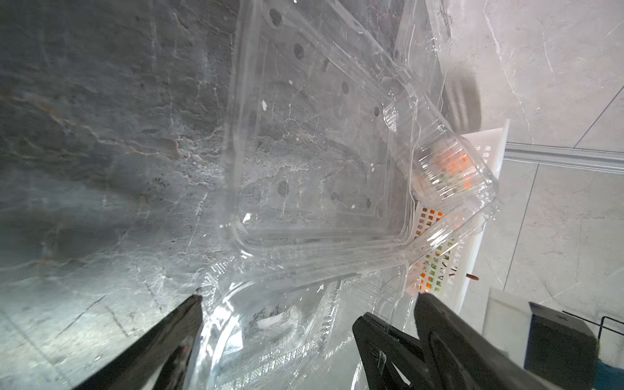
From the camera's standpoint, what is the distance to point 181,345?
0.271 feet

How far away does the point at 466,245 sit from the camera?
33.9 centimetres

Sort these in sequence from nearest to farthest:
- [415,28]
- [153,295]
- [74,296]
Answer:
[74,296] → [153,295] → [415,28]

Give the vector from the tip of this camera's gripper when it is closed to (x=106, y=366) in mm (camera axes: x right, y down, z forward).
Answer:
(-56, -5, -36)

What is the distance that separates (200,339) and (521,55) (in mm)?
516

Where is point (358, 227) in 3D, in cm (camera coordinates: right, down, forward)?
(5.8, 4.8, 26.9)

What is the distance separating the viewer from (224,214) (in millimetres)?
134

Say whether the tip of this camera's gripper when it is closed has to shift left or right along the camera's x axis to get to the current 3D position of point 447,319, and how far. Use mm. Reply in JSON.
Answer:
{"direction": "right", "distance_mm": 47}

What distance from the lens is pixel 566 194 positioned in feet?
1.710

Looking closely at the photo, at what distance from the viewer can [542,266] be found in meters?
0.522

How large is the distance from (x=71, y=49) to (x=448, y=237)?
44.5 centimetres

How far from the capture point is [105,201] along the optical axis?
92 millimetres

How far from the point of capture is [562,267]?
50.2 centimetres

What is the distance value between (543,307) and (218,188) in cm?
19.0

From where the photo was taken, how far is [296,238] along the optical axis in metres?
0.188

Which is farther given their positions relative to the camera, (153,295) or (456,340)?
(153,295)

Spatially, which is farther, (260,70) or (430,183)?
(430,183)

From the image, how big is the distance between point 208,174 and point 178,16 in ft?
0.227

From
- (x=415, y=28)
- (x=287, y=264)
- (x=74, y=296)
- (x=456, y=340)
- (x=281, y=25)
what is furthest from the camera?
(x=415, y=28)

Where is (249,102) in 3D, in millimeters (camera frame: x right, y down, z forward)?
(-37, -47, 130)

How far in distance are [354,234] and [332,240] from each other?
45 millimetres

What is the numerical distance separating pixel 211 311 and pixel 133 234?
0.071 metres

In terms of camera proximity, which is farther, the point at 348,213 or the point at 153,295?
the point at 348,213

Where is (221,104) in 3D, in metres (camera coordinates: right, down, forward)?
(-0.048, -0.042, 0.118)

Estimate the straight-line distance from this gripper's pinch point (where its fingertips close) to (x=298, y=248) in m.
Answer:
0.098

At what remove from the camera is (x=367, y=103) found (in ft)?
0.741

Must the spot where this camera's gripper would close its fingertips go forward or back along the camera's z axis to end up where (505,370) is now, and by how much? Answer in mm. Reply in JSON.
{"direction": "back", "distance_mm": 38}
